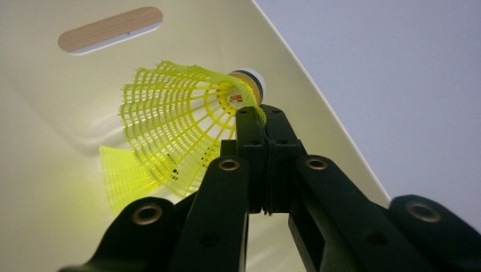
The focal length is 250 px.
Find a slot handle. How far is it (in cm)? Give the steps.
Pixel: (110, 28)
Edges: (107, 19), (115, 43)
Apparent size = √((115 − 107)² + (43 − 19)²) = 25 px
Actual size ≈ 2.1 cm
Distance from the camera = focal length × actual size ÷ apparent size = 250 × 2.1 ÷ 25 = 21.0 cm
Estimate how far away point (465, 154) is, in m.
0.298
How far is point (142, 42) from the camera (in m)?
0.226
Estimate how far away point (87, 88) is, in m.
0.240
